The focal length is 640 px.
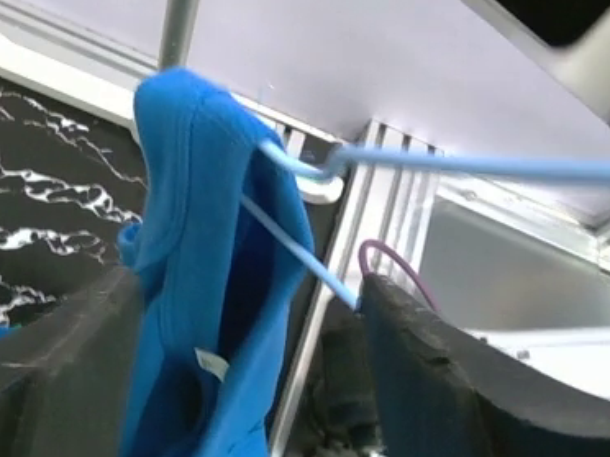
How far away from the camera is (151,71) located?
0.670 metres

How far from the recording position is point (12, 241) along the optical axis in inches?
21.09

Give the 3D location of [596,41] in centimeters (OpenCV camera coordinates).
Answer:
(6.1, -3.9, 13.6)

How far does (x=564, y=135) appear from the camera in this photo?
2.145 ft

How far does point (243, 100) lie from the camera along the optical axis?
719 mm

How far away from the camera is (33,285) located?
0.526 metres

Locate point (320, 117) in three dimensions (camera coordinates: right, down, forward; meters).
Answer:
(0.017, -0.127, 0.727)

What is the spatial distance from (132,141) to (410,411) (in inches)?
21.80

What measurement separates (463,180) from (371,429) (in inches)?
14.17

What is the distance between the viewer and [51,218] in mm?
555

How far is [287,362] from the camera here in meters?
0.571

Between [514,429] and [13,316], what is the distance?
1.694ft

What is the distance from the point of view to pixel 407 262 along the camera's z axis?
25.44 inches

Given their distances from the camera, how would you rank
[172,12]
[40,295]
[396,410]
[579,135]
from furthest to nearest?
1. [579,135]
2. [40,295]
3. [172,12]
4. [396,410]

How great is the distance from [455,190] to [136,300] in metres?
0.599

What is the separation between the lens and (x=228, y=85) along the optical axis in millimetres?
718

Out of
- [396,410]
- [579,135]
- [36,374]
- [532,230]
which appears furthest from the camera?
[532,230]

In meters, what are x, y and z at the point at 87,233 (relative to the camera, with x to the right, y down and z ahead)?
(-0.194, 0.004, 0.560)

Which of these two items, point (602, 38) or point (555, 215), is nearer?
point (602, 38)

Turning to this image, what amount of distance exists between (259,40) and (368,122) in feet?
0.505

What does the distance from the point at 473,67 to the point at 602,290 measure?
290 millimetres

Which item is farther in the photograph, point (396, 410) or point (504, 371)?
point (396, 410)
